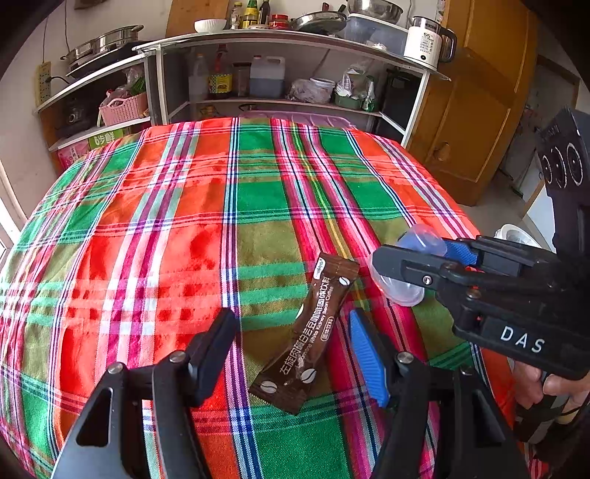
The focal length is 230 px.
(1) Find the distance between the spot at pixel x=266, y=269 and the camera. No need to be exact.
Solution: 14 cm
(2) Quick one: depth of the spot at pixel x=170, y=224? No need to be exact.
Solution: 16 cm
(3) the depth at the spot at pixel x=209, y=335? No need to be exact.
Solution: 9 cm
(4) Let me know the depth of the spot at pixel x=259, y=308. No need to be exact.
Solution: 13 cm
(5) Which lies at the greater depth: the spot at pixel x=242, y=187 or the spot at pixel x=278, y=108?
Solution: the spot at pixel x=278, y=108
(6) how far away is the spot at pixel x=278, y=108 from the spot at pixel x=259, y=308
No need to be exact.
Solution: 109 cm
